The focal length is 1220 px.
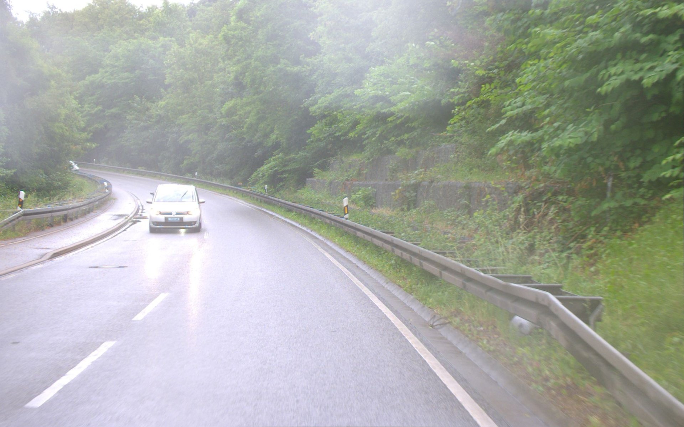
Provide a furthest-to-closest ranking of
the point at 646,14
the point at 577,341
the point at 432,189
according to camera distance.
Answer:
the point at 432,189 → the point at 646,14 → the point at 577,341

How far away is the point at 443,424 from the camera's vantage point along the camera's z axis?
8210 mm

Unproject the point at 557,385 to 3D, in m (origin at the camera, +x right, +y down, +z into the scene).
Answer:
(1.63, 1.31, 9.15)

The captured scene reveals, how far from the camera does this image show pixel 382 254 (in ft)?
85.9

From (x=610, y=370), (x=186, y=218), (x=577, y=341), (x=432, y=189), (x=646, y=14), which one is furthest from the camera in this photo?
(x=186, y=218)

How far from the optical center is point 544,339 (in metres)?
10.4

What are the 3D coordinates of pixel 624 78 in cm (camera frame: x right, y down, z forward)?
(368, -169, 1579)

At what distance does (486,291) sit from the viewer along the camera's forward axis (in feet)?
43.1

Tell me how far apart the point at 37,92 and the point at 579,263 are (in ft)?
171

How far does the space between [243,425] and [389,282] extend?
13.1 m

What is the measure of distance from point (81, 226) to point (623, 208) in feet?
95.0

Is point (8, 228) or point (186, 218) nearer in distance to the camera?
point (8, 228)

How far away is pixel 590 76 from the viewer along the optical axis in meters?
18.2

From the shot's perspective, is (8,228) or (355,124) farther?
(355,124)

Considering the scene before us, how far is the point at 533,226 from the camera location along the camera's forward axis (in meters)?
18.5

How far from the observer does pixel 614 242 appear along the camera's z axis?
15870 mm

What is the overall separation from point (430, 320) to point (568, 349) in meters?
5.97

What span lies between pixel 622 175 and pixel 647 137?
67 centimetres

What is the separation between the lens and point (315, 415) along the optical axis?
852 cm

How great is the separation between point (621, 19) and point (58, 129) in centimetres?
5018

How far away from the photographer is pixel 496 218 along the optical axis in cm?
2056

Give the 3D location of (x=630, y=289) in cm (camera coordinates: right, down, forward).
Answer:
(332, 91, 1391)

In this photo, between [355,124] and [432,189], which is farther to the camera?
[355,124]
